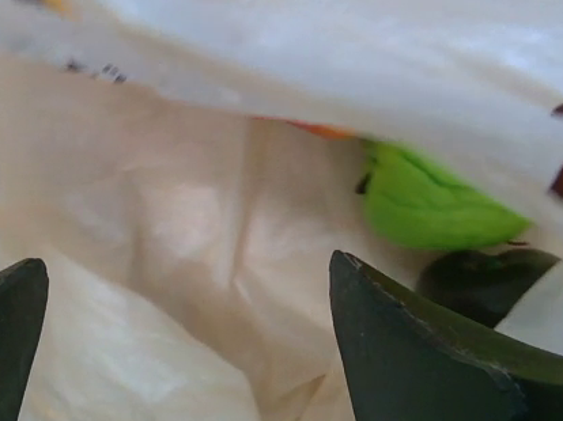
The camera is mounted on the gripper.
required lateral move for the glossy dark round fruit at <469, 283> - Right.
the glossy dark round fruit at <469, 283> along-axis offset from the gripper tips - 1.5 inches.
